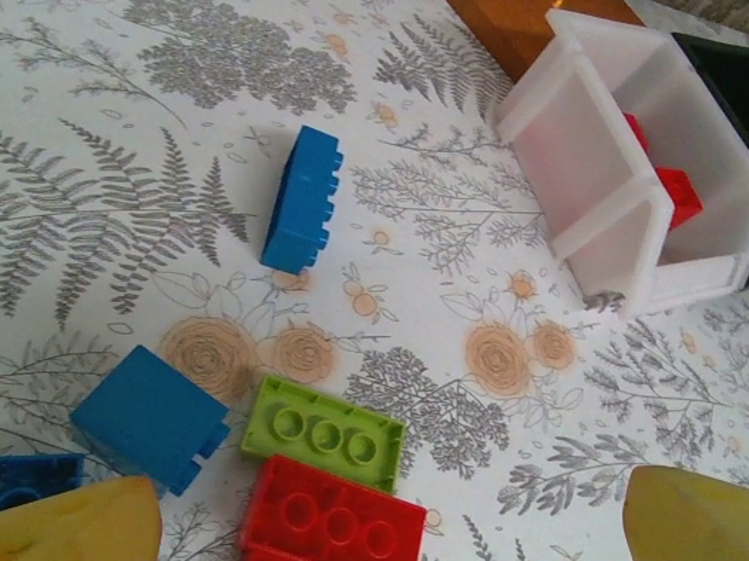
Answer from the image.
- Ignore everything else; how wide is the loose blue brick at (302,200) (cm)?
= 2.5
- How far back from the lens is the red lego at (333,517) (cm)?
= 20.1
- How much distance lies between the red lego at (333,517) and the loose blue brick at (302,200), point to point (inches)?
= 5.2
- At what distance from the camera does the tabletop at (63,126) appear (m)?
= 0.247
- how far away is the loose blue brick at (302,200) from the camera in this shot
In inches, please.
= 9.7
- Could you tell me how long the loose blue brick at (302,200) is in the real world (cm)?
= 7.1
